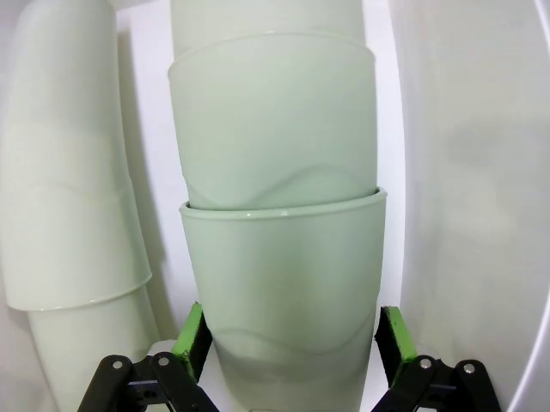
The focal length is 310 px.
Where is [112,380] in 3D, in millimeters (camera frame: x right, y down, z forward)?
(-49, 49, 74)

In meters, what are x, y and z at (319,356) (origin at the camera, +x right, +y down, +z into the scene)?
(0.014, 0.045, 0.091)

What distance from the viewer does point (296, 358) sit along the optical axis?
0.297 feet

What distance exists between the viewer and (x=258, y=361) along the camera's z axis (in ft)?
0.305

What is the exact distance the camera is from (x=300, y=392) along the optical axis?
94 millimetres

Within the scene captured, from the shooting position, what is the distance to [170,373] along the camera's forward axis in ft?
0.266

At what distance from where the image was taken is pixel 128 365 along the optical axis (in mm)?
83

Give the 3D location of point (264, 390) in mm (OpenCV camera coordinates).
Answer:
(-4, 61, 96)

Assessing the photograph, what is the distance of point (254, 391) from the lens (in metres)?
0.098

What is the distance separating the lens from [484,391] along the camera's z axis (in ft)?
0.216

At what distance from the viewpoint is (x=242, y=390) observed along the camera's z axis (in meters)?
0.102

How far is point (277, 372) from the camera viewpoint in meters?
0.093
